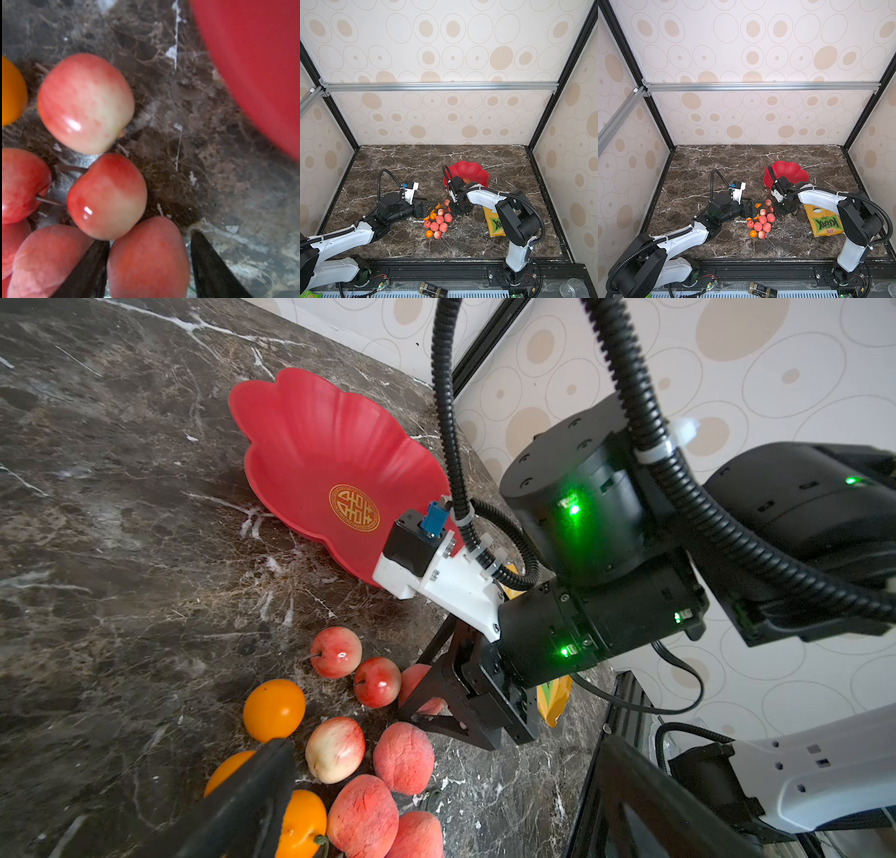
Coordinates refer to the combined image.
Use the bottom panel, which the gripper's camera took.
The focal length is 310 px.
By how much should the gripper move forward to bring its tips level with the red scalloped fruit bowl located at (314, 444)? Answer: 305 mm.
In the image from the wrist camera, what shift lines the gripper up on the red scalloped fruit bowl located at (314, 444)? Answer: 141 mm to the left / 54 mm up.
